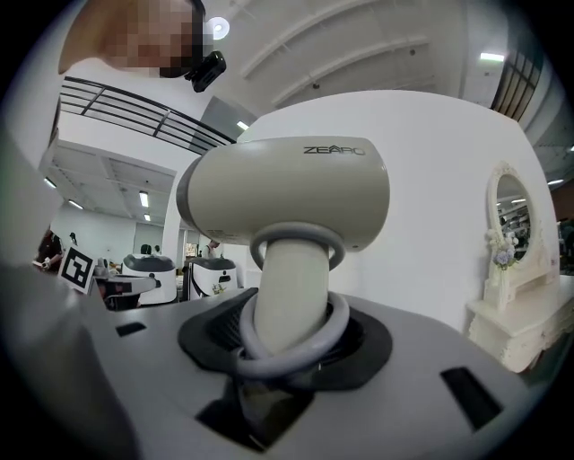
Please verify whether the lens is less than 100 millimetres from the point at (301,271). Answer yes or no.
Yes
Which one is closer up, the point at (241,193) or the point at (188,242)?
The nearer one is the point at (241,193).
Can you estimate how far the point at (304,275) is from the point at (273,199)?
I get 47 millimetres.
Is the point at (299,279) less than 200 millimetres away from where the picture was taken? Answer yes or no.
Yes
